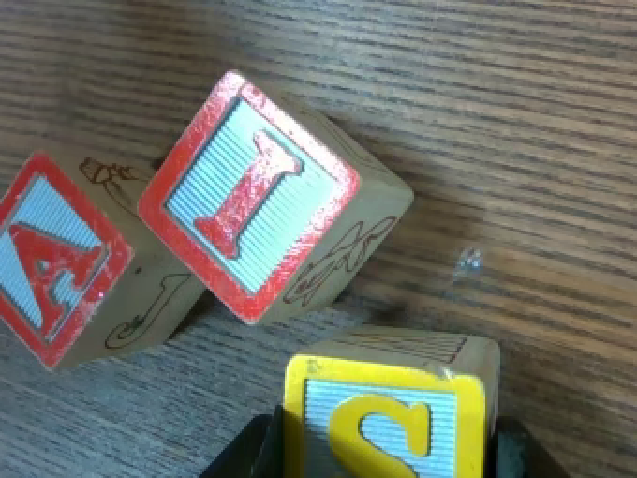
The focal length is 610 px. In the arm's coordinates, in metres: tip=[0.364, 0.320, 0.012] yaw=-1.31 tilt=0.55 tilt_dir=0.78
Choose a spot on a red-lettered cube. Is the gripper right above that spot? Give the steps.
Red-lettered cube: at (79, 278)
Spot straight below the gripper: (386, 446)
Error right in the image ≈ -0.053 m
Error up in the image ≈ 0.026 m
Image right, in the arm's axes = (cos(yaw), sin(yaw)) = (cos(-1.31), sin(-1.31)) = (0.258, -0.966)
Image up, in the arm's axes = (-sin(yaw), cos(yaw)) = (0.966, 0.258)
Move = error right * image right + error up * image up = -0.053 * (0.258, -0.966) + 0.026 * (0.966, 0.258) = (0.011, 0.058) m
Goal = tip + move = (0.364, 0.320) + (0.011, 0.058) = (0.375, 0.378) m
Length of the move = sqrt(0.011^2 + 0.058^2) = 0.059 m
Lined up (within 0.02 m)? 0.059 >= 0.02, so no
